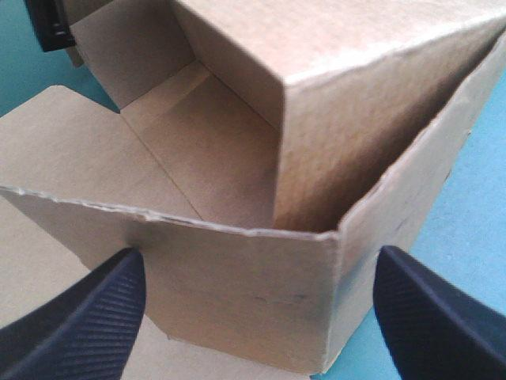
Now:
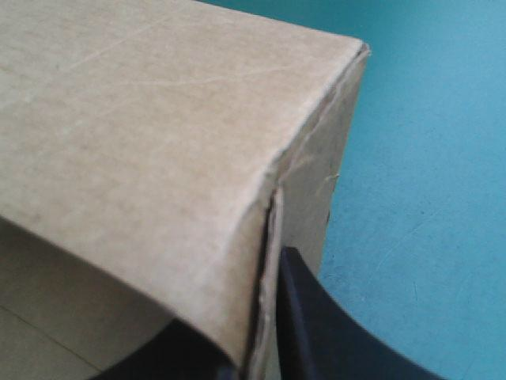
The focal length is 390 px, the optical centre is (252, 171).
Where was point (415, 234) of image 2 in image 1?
out of view
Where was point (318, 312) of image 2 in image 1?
on the gripper
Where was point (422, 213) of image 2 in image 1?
out of view
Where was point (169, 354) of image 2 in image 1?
on the gripper
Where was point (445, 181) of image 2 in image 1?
out of view
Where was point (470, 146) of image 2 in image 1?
out of view
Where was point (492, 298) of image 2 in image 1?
out of view
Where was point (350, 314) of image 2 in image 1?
[452, 254]
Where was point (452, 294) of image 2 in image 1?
out of view
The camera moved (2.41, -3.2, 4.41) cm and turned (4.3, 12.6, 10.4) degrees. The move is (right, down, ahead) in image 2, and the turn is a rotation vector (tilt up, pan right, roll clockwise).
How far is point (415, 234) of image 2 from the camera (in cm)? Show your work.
Match in image 1: out of view, so can't triangulate
Depth ~ 27.1 cm
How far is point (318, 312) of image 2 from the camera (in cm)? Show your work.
Match in image 1: it moves with the camera, so can't triangulate
Depth ~ 8.1 cm
